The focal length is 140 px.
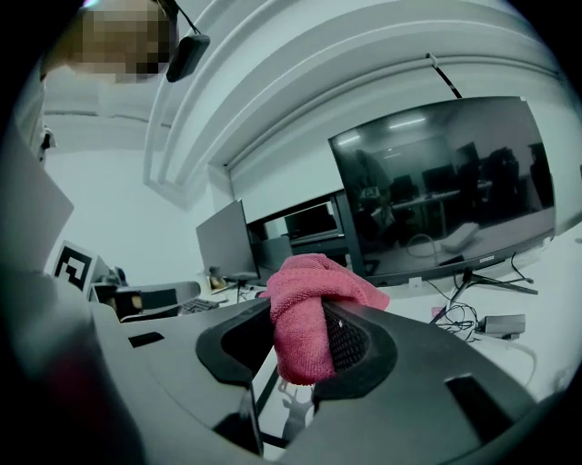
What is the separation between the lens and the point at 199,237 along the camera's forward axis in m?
0.839

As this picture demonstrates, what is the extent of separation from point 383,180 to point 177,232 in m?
1.925

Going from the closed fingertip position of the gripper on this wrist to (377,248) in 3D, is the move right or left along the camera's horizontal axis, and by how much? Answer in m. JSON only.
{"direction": "right", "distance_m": 0.186}

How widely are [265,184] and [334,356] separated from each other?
1007 mm

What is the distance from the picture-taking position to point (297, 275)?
0.322ft

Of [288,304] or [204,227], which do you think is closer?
[288,304]

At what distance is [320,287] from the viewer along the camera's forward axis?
0.093m

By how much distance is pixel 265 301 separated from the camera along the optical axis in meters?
0.091

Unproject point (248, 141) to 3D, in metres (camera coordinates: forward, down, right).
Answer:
(0.905, -0.691, -0.372)

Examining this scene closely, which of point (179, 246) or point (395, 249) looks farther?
point (179, 246)

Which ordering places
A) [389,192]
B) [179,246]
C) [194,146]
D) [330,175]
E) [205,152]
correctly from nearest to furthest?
[389,192] → [330,175] → [194,146] → [205,152] → [179,246]

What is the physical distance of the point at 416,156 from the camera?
19.9cm

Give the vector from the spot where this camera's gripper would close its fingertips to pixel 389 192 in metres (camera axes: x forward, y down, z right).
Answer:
(0.138, -0.134, 0.196)

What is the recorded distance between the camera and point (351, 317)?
0.067 m

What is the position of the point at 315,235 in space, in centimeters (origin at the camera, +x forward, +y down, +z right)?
(90.4, 2.9, 11.8)

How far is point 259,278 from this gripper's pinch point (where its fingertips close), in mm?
494

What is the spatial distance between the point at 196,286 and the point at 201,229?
82.7cm

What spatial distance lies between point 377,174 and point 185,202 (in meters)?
1.977

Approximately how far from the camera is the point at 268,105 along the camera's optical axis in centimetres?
63.5

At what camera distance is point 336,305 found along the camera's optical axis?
8.3cm

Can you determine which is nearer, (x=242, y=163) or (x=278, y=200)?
(x=278, y=200)

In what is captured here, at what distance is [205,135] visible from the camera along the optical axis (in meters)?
0.879

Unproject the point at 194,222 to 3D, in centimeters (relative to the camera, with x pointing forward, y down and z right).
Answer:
(134.3, -9.6, -117.5)

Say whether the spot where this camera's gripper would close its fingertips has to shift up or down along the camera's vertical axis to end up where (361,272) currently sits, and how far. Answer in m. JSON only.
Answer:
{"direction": "down", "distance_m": 0.181}

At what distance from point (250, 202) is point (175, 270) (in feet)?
4.032

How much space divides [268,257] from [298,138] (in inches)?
28.62

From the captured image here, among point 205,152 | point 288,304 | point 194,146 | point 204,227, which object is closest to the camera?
point 288,304
